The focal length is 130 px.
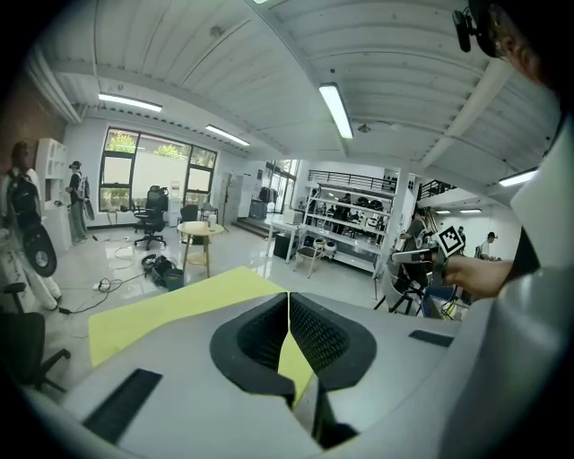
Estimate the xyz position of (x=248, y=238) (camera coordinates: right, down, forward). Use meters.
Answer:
(-1.672, 0.354, 5.313)

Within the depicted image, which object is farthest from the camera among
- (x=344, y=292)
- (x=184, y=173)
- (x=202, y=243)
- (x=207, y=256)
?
(x=184, y=173)

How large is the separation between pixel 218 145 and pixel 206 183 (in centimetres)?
195.5

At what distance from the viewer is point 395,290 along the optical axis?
1.519m

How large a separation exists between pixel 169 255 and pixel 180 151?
482.4 cm

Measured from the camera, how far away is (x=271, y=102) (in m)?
2.536

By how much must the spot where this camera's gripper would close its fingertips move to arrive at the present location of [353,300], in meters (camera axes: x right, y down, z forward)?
(1.321, 1.470, 2.474)

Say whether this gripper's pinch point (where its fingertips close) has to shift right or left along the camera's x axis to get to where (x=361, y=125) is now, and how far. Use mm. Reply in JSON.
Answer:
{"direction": "right", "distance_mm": 1409}

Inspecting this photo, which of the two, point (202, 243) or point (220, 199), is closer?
point (202, 243)

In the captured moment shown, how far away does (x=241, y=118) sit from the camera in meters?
3.383

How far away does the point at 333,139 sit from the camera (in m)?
3.843

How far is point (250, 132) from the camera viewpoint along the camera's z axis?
3.873 meters

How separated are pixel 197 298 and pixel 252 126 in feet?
16.436

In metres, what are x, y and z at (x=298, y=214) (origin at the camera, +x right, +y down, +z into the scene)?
(0.206, -0.416, 3.935)

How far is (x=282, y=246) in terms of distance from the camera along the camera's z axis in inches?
155.16

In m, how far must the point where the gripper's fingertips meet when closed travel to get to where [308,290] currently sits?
2.953

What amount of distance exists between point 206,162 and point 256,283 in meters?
7.266

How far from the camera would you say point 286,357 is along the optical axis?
43.3 cm

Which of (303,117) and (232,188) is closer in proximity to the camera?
(303,117)

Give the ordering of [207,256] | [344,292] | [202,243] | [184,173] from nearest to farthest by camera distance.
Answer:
1. [207,256]
2. [344,292]
3. [202,243]
4. [184,173]

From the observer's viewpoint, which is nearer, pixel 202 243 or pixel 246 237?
pixel 202 243

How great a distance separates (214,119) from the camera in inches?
138.22

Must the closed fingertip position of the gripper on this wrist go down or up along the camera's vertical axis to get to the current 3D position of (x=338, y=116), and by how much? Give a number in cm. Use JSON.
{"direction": "up", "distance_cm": 211.0}

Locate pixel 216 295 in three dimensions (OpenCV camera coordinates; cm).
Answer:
(-43.1, 38.4, 69.6)

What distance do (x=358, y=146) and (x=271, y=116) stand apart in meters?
2.961

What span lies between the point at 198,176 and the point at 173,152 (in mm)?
1602

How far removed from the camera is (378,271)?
392.4 centimetres
